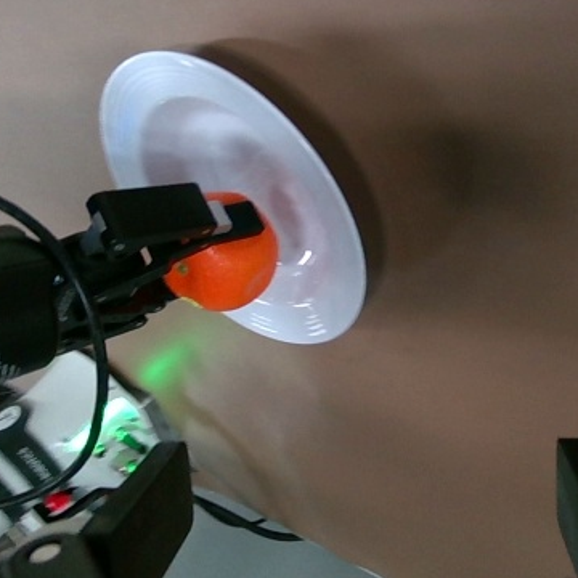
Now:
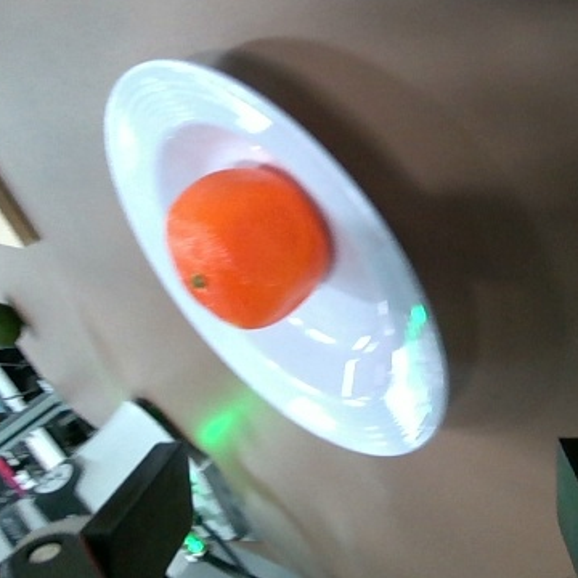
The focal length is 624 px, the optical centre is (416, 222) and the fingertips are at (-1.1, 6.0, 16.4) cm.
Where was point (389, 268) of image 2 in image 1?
[330, 198]
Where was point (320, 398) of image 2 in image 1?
[268, 307]
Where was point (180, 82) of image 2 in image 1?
[174, 67]
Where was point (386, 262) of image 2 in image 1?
[328, 194]
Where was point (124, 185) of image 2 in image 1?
[111, 148]
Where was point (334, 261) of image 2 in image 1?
[286, 200]
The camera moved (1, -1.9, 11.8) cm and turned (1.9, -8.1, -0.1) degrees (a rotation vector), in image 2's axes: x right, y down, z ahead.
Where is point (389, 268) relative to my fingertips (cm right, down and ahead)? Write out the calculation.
Match in image 1: (330, 198)
Lens distortion: small
Without the rotation = (330, 198) rotated by (-1.9, 8.1, 0.1) degrees = (419, 219)
Shift in y = 219 − 268 = -49 px
Pixels from centre = 219 − 222 = -3 px
Depth = (focal length × move down − pixels from centre × move ahead) / shift = (624 × (-1.9) − (-3) × 11.8) / (-49) = (-1185.6 − (-35.4)) / (-49) = -1150.2 / (-49) = 23.5 cm
Right of the camera = (x − centre x) × depth / focal length = (389 − 416) × 23.5 / 624 = -1.0 cm
Down from the camera = (y − centre y) × depth / focal length = (268 − 222) × 23.5 / 624 = 1.7 cm
From the fingertips = (right, down, depth) − fingertips = (-1.0, 1.7, 23.5) − (-1.1, 6.0, 16.4) = (0.1, -4.3, 7.1) cm
Would the fingertips close on that exact spot? no
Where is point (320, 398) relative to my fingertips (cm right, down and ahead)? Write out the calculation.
Match in image 1: (268, 307)
Lens distortion: small
Without the rotation = (268, 307) rotated by (-1.9, 8.1, 0.1) degrees = (358, 326)
Shift in y = 326 − 398 = -72 px
Pixels from centre = 326 − 222 = 104 px
Depth = (focal length × move down − pixels from centre × move ahead) / shift = (624 × (-1.9) − 104 × 11.8) / (-72) = (-1185.6 − 1227.2) / (-72) = -2412.8 / (-72) = 33.5 cm
Right of the camera = (x − centre x) × depth / focal length = (320 − 416) × 33.5 / 624 = -5.2 cm
Down from the camera = (y − centre y) × depth / focal length = (398 − 222) × 33.5 / 624 = 9.4 cm
From the fingertips = (right, down, depth) − fingertips = (-5.2, 9.4, 33.5) − (-1.1, 6.0, 16.4) = (-4.1, 3.4, 17.1) cm
Would the fingertips close on that exact spot? no
